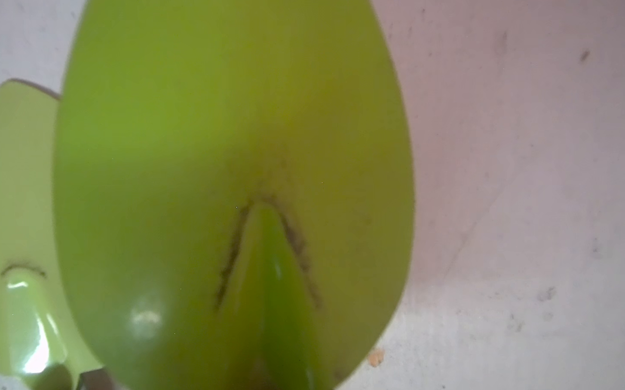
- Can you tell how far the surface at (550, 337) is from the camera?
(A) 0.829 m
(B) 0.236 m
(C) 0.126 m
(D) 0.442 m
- C
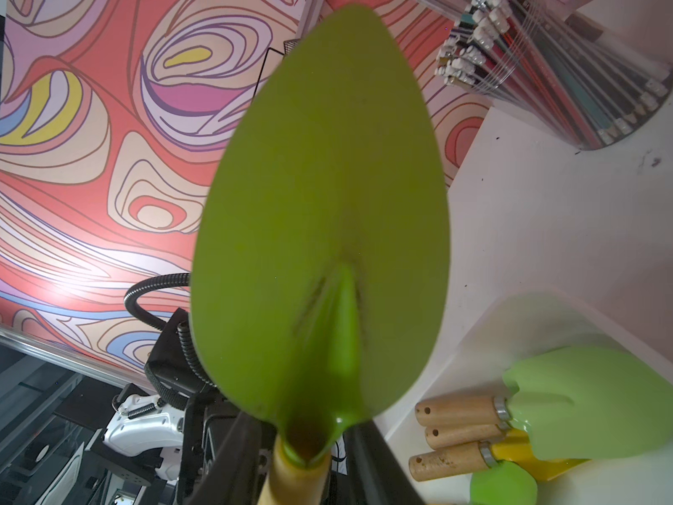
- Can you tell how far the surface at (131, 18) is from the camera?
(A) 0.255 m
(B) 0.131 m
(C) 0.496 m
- C
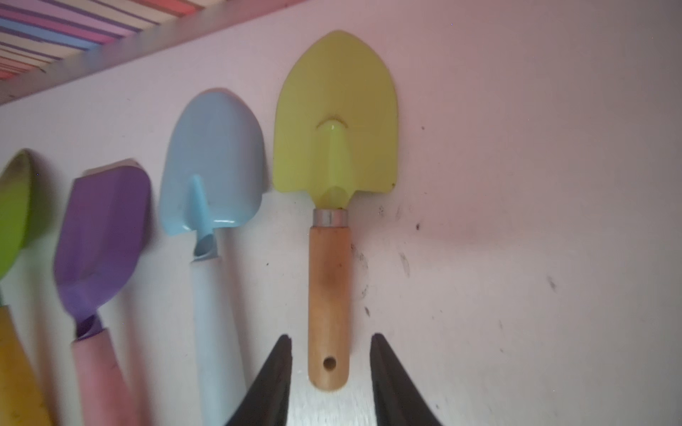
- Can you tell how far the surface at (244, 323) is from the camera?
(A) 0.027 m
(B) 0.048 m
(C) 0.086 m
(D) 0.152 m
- D
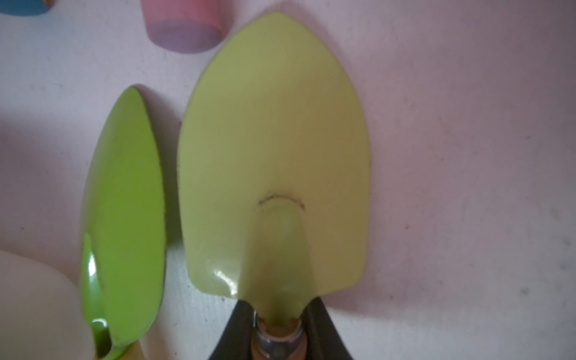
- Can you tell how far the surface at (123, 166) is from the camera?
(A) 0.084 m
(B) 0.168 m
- A
